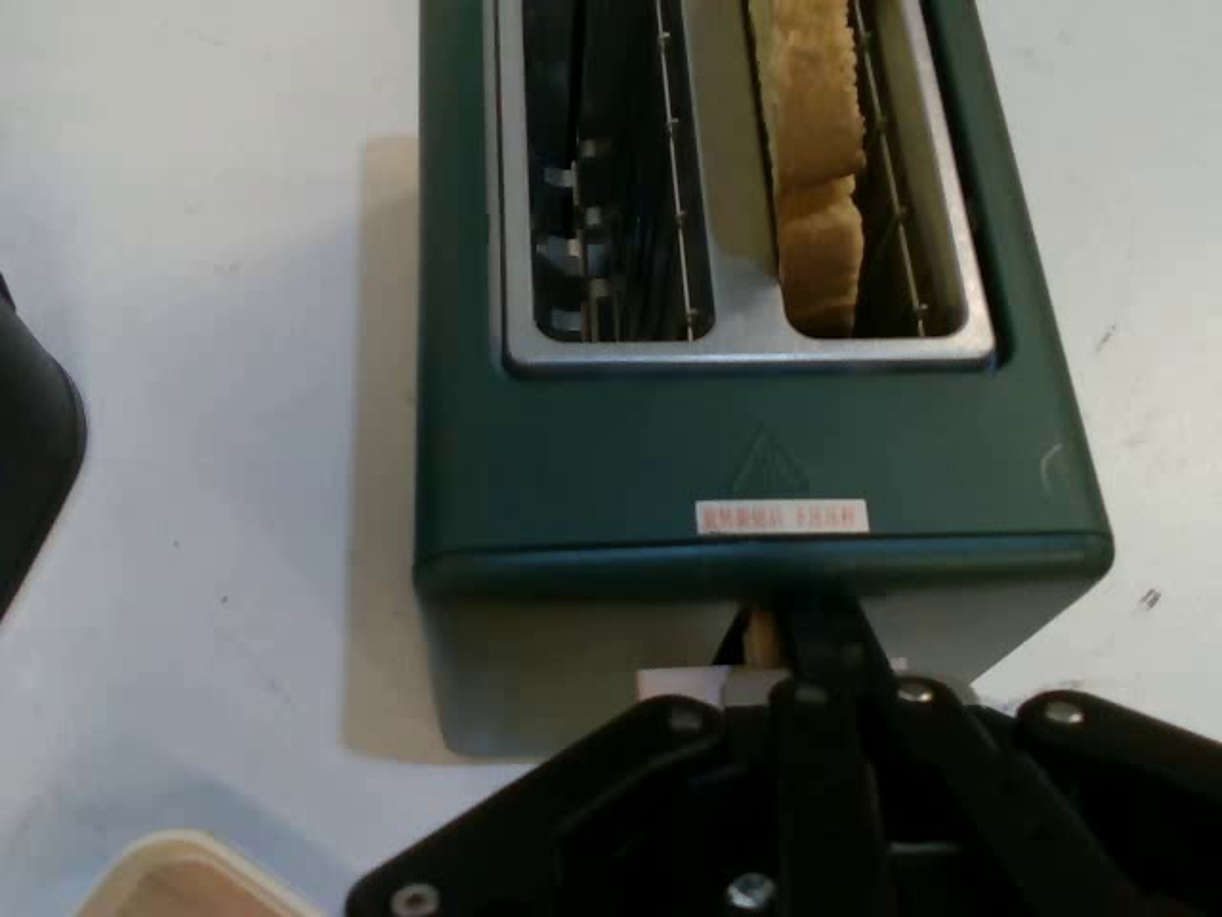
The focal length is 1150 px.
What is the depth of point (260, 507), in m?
0.37
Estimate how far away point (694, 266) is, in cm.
23.6
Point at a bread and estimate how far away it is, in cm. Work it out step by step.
Position in the image: (804, 37)
Opposite edges: (771, 170), (864, 160)
Size in the image = √((864 - 771)² + (170 - 160)²) = 94 px
True size ≈ 1.6 cm
Depth = focal length × true size / size in the image = 1150 × 1.6 / 94 = 19.6 cm
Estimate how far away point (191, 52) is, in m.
0.45
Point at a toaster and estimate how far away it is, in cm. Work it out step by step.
Position in the image: (642, 449)
Opposite edges: (420, 381), (1046, 287)
Size in the image = √((1046 - 420)² + (381 - 287)²) = 633 px
True size ≈ 12.4 cm
Depth = focal length × true size / size in the image = 1150 × 12.4 / 633 = 22.5 cm
